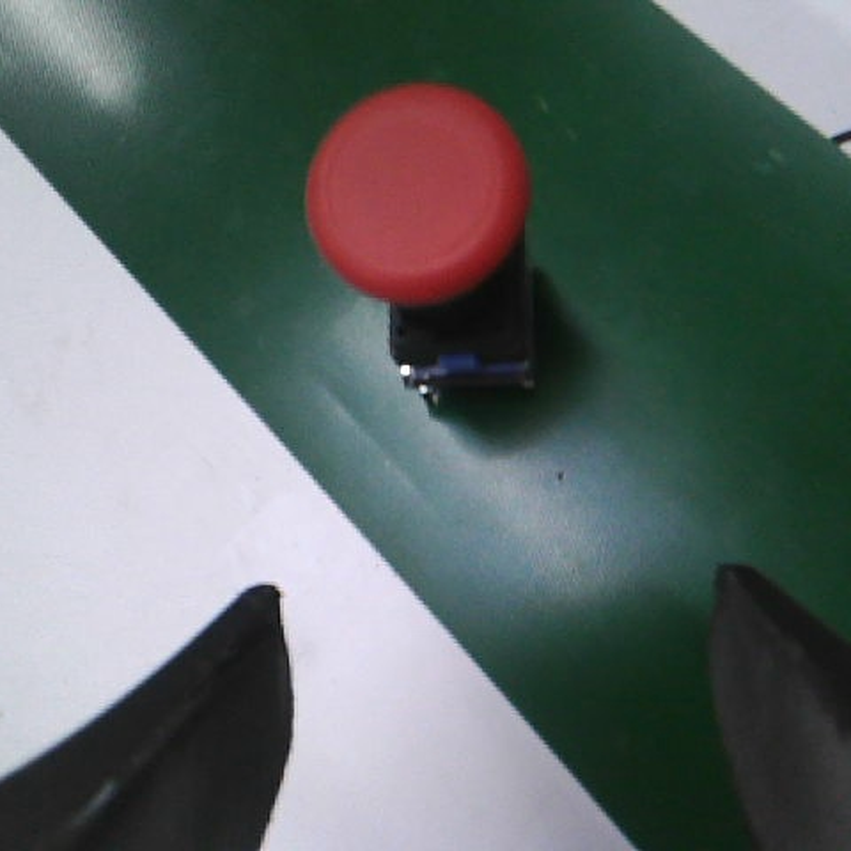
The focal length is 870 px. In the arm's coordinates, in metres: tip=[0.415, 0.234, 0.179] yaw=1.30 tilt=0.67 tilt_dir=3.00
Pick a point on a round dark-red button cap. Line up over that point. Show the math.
Round dark-red button cap: pixel (419, 187)
Spot straight below the gripper: (551, 657)
Gap right in the image ≈ -0.013 m
Gap up in the image ≈ 0.071 m
Image right, in the arm's axes = (cos(yaw), sin(yaw)) = (cos(1.30), sin(1.30)) = (0.267, 0.964)
Image up, in the arm's axes = (-sin(yaw), cos(yaw)) = (-0.964, 0.267)
Move = gap right × image right + gap up × image up = -0.013 × (0.267, 0.964) + 0.071 × (-0.964, 0.267) = (-0.072, 0.006) m
New position = tip + move = (0.415, 0.234) + (-0.072, 0.006) = (0.343, 0.240) m
Length of the move = √((-0.072)² + 0.006²) = 0.072 m
Lined up before the move (within 0.02 m)? 0.072 ≥ 0.02, so no
